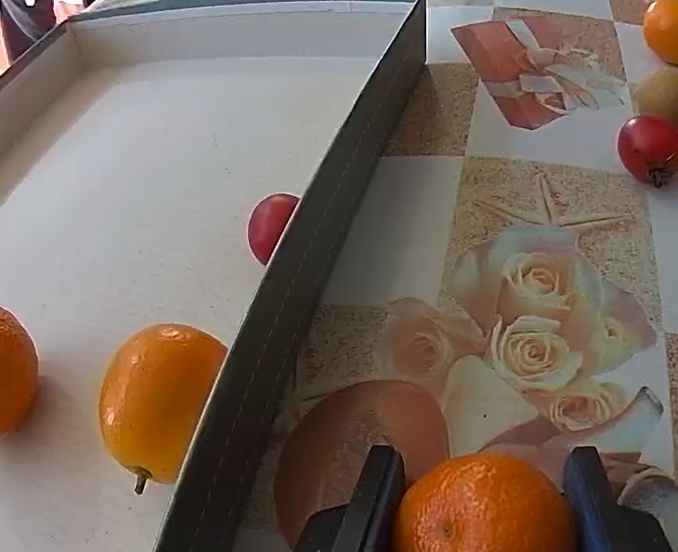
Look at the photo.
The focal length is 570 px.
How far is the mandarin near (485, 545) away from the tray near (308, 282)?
8.2 centimeters
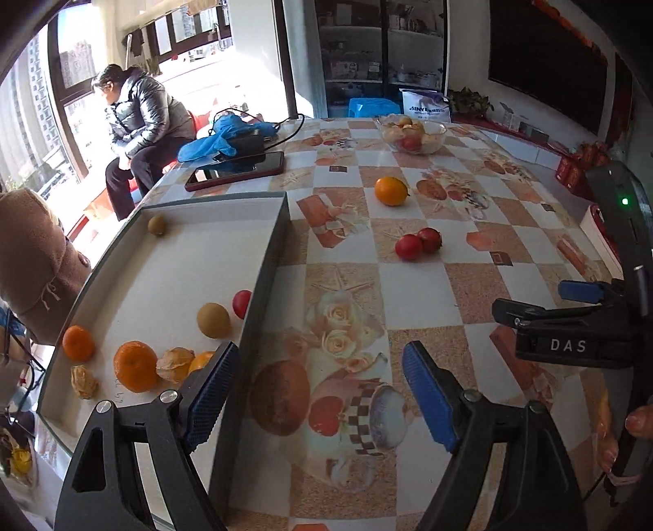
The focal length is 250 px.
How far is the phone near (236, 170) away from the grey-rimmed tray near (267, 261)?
23.9 centimeters
